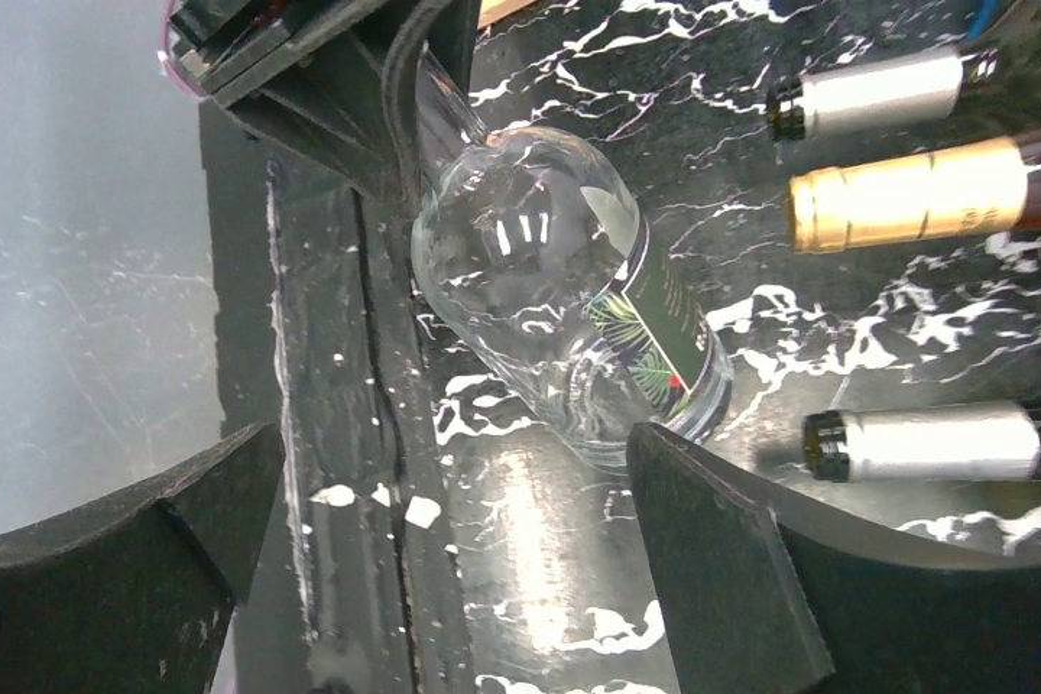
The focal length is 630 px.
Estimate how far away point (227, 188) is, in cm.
48.4
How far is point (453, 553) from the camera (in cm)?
37.1
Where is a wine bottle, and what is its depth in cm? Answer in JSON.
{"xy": [989, 187], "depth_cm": 19.2}
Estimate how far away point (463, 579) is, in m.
0.364
